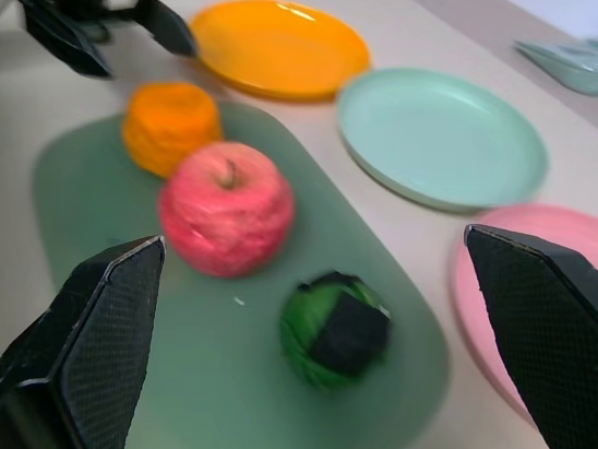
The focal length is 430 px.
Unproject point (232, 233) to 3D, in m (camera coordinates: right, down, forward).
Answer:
(-0.036, 0.005, 0.234)

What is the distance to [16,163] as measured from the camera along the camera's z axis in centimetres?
31.8

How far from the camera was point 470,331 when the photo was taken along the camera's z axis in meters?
0.280

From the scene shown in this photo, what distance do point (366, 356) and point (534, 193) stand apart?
26.2 cm

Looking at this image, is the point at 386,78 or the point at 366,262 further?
the point at 386,78

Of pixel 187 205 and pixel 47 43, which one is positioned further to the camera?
pixel 47 43

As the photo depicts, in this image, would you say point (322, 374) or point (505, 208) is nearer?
point (322, 374)

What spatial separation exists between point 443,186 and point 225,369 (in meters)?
0.239

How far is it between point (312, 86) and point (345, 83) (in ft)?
0.112

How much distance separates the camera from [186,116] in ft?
0.969

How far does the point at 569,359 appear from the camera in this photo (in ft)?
0.228

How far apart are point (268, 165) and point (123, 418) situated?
0.656ft

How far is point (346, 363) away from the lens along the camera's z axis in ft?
0.709

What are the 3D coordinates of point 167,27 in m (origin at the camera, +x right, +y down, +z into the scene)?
(-0.113, -0.170, 0.363)

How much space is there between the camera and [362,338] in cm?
22.0

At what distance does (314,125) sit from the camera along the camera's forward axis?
40.8 cm

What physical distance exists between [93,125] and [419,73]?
33.1 cm

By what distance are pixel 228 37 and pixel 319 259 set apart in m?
0.307

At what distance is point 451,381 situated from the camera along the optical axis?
26.6 cm

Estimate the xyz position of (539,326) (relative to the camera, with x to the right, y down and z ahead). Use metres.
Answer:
(0.041, 0.017, 0.076)

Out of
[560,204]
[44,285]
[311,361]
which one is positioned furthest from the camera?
[560,204]

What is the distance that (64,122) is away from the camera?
351mm

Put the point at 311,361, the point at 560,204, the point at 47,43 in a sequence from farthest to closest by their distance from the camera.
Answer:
the point at 560,204, the point at 47,43, the point at 311,361
